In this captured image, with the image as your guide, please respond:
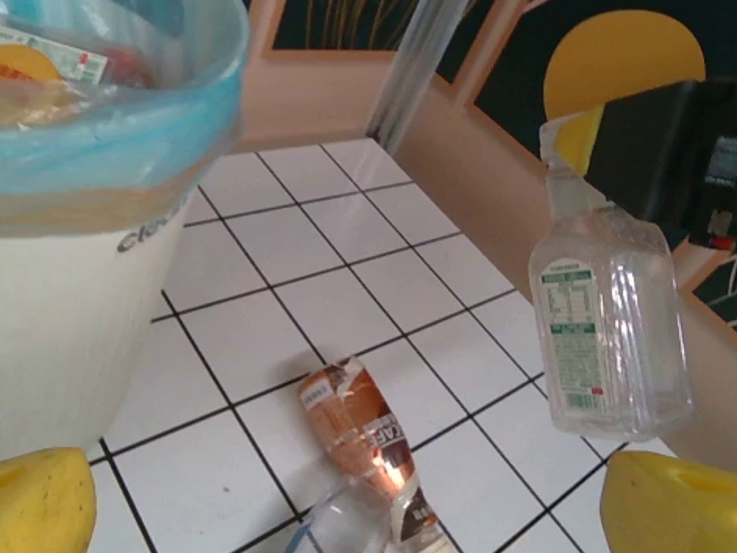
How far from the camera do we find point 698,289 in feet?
2.176

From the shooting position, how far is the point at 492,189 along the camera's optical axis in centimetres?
82.0

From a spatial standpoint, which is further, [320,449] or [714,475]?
[320,449]

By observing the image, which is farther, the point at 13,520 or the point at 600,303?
the point at 600,303

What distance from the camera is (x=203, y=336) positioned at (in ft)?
1.732

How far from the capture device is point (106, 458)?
0.425 metres

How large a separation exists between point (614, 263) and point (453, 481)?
293 mm

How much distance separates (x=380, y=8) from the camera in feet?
2.473

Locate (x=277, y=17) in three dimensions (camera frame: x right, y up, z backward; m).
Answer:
(-0.101, 0.286, -0.668)

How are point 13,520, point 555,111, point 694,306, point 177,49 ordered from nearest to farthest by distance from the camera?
point 13,520 → point 177,49 → point 694,306 → point 555,111

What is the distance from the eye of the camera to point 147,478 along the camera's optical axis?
426 millimetres

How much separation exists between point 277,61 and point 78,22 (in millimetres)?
362

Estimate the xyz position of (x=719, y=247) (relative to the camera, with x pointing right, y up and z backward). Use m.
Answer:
(0.142, 0.012, -0.255)

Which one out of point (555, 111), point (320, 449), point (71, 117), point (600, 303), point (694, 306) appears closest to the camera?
point (71, 117)

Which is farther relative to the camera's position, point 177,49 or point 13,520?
point 177,49

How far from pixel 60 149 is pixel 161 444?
308mm

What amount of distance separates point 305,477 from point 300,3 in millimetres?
499

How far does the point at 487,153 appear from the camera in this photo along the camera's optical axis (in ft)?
2.670

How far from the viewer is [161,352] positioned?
0.501m

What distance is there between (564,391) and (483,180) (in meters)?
0.542

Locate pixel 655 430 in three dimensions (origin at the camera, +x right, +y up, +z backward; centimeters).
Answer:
(13.5, -7.3, -30.0)

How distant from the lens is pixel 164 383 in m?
0.483

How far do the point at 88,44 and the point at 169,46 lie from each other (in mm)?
57
